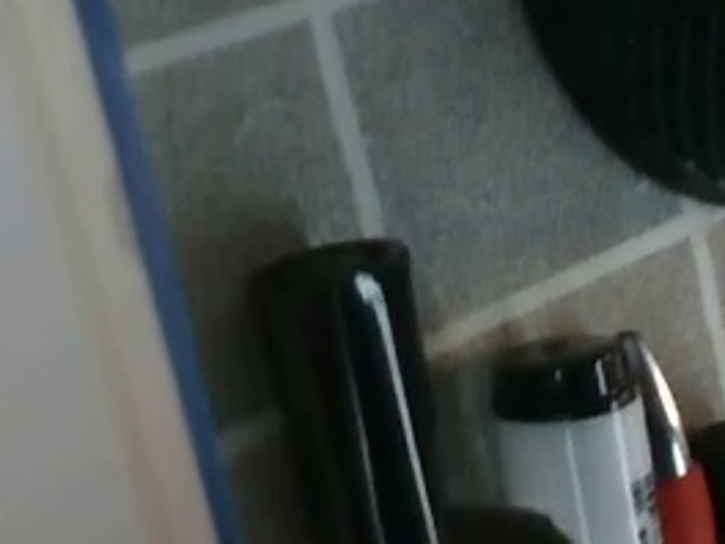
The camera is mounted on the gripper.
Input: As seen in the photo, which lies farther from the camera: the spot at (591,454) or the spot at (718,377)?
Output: The spot at (718,377)
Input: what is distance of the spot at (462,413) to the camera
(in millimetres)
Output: About 183 millimeters
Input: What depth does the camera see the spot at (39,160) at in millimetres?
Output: About 92 millimeters
